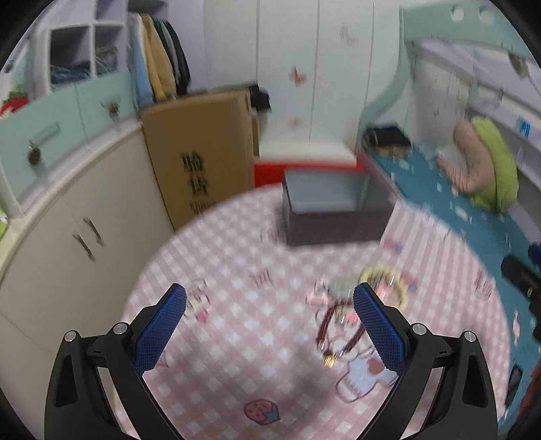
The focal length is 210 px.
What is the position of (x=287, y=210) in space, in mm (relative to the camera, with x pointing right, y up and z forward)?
(20, 22, 268)

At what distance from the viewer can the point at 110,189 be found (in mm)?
589

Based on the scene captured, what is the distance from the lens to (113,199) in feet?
2.01

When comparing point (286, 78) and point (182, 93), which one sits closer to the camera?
point (182, 93)

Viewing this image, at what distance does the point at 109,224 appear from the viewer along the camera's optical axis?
590 millimetres

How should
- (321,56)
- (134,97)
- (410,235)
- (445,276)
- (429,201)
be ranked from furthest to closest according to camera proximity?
(321,56) → (429,201) → (134,97) → (410,235) → (445,276)

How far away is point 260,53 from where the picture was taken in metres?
1.05

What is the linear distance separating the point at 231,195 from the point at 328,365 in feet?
2.94

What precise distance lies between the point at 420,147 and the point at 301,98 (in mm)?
1101

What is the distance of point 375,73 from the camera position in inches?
43.03

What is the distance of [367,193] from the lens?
0.32 meters

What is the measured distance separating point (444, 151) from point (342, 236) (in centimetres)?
156.1

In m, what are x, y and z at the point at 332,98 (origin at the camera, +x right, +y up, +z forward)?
(0.443, 0.936, 1.275)

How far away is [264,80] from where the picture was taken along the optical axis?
3.934 ft

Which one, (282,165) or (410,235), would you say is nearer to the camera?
(410,235)

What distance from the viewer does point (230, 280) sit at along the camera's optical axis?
248mm

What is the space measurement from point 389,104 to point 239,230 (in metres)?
1.62
